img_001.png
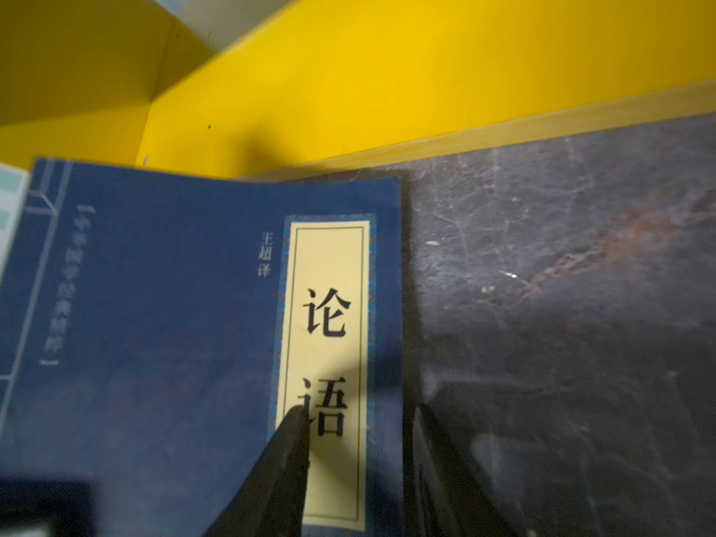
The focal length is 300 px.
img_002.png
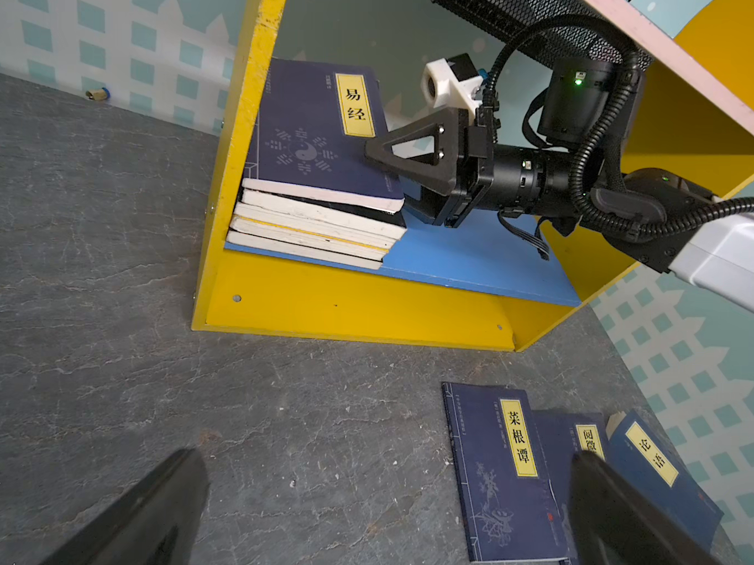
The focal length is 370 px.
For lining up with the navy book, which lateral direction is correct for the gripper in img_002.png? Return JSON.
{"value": "right"}
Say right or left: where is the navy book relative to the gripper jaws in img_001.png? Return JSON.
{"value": "left"}
